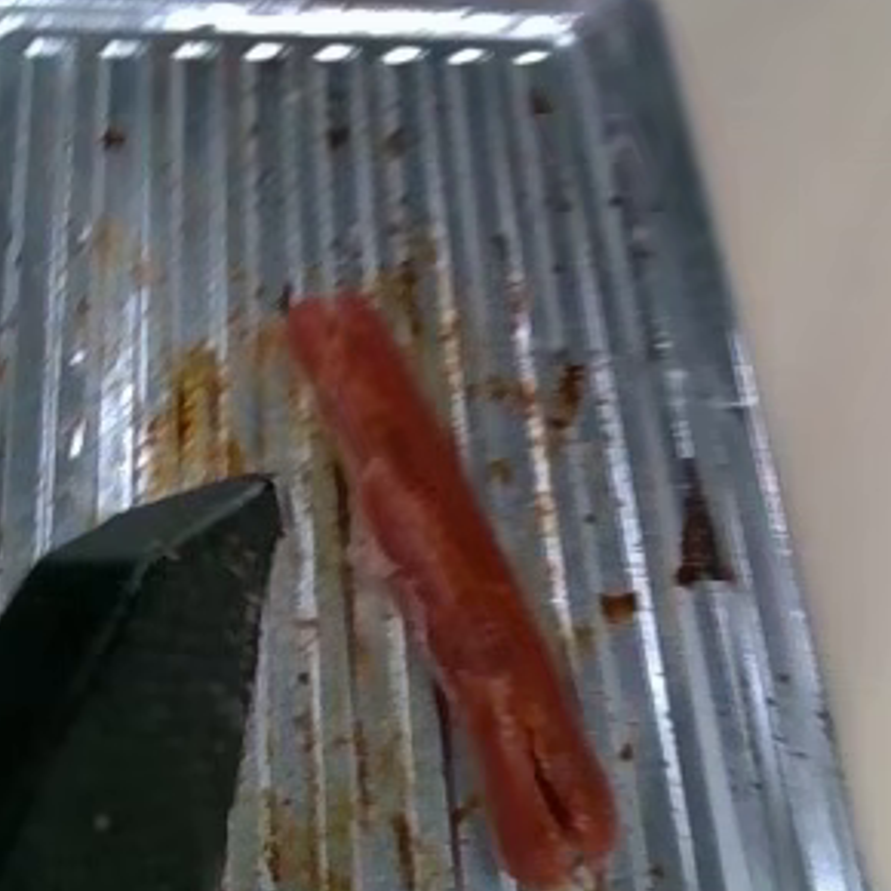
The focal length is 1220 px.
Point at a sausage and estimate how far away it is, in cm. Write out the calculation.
Pixel: (447, 576)
Edges: (338, 297), (576, 870)
Span in pixels = √((576 - 338)² + (870 - 297)²) = 620 px
True span ≈ 9.6 cm
Depth = focal length × true span / span in pixels = 1220 × 9.6 / 620 = 18.9 cm
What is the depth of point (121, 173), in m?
0.20
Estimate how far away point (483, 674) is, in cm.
17.1
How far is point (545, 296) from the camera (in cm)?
21.2
